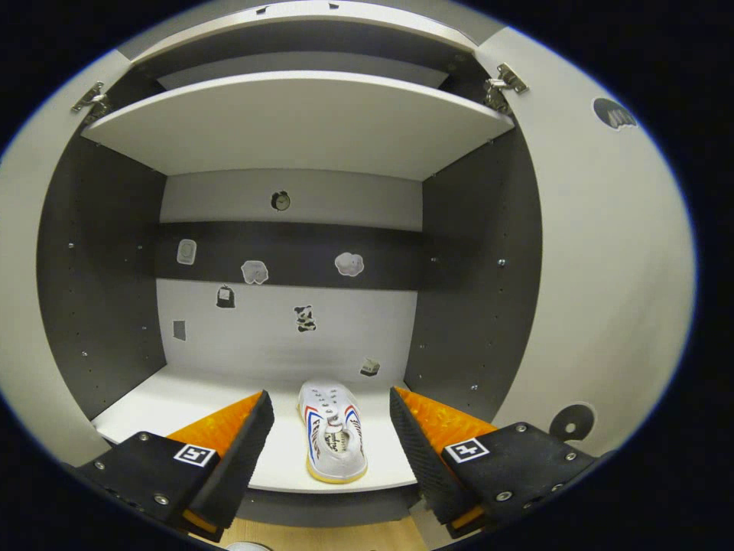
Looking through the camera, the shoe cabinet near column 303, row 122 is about 9.0 inches away.
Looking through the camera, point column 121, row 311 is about 9.2 inches away.
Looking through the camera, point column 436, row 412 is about 4.4 inches away.
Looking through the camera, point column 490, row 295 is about 9.9 inches away.
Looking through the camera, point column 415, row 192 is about 17.1 inches away.
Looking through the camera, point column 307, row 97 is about 6.9 inches away.
